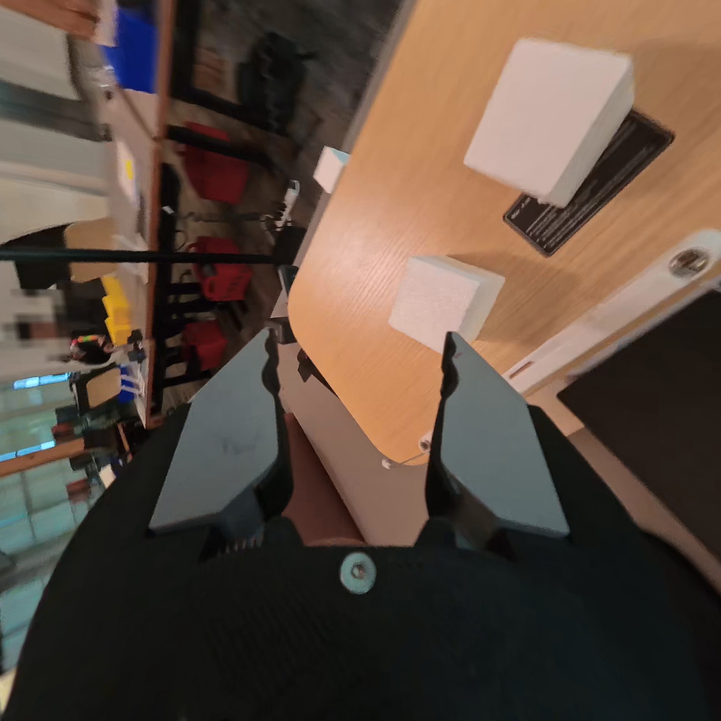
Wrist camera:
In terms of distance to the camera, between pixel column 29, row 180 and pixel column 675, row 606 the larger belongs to pixel column 29, row 180.
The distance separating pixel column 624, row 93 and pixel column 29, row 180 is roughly 523.0 cm.
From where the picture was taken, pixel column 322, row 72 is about 147.8 cm away.
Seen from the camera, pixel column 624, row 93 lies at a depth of 12.8 cm.
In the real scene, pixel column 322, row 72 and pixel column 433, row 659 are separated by 203.7 cm, point to point.
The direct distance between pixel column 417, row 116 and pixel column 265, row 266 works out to 212.3 cm.
